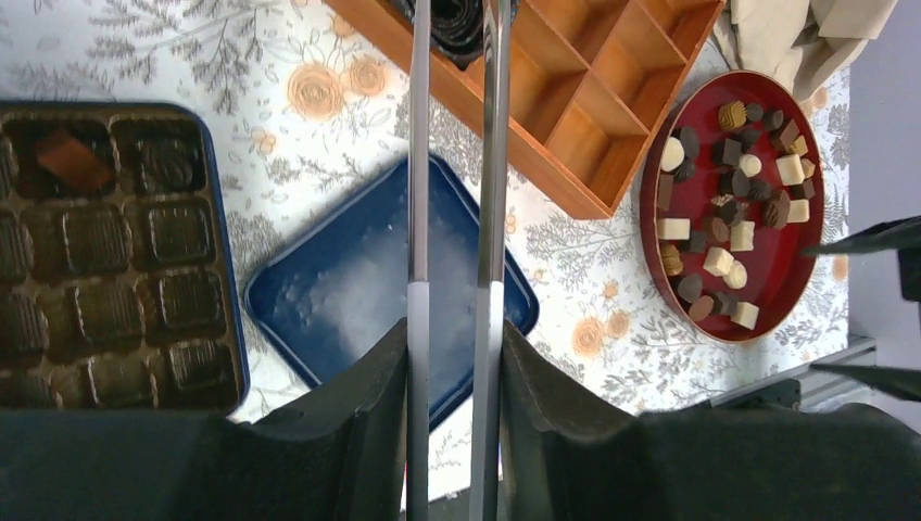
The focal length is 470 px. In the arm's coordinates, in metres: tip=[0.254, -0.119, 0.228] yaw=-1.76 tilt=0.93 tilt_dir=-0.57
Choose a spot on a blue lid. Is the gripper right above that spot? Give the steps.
Blue lid: pixel (324, 297)
Going straight down, the gripper lands at: (327, 283)
Error right in the picture ≈ -0.002 m
Error up in the picture ≈ -0.011 m
Picture right, in the arm's axes = (cos(yaw), sin(yaw)) = (cos(-1.76), sin(-1.76)) = (-0.188, -0.982)
Picture up, in the arm's axes = (-sin(yaw), cos(yaw)) = (0.982, -0.188)
Move = error right × picture right + error up × picture up = -0.002 × (-0.188, -0.982) + (-0.011) × (0.982, -0.188) = (-0.010, 0.004) m
Target = tip + move = (0.254, -0.119) + (-0.010, 0.004) = (0.244, -0.115) m
Length of the move = √((-0.010)² + 0.004²) = 0.011 m
Lined up (within 0.02 m)? 0.011 < 0.02, so yes
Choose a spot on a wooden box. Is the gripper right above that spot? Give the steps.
Wooden box: pixel (590, 67)
Going straight down, the gripper lands at: (327, 283)
Error right in the picture ≈ 0.200 m
Error up in the picture ≈ 0.174 m
Picture right, in the arm's axes = (cos(yaw), sin(yaw)) = (cos(-1.76), sin(-1.76)) = (-0.188, -0.982)
Picture up, in the arm's axes = (-sin(yaw), cos(yaw)) = (0.982, -0.188)
Move = error right × picture right + error up × picture up = 0.200 × (-0.188, -0.982) + 0.174 × (0.982, -0.188) = (0.133, -0.229) m
Target = tip + move = (0.254, -0.119) + (0.133, -0.229) = (0.387, -0.348) m
Length of the move = √(0.133² + (-0.229)²) = 0.265 m
Lined up (within 0.02 m)? 0.265 ≥ 0.02, so no
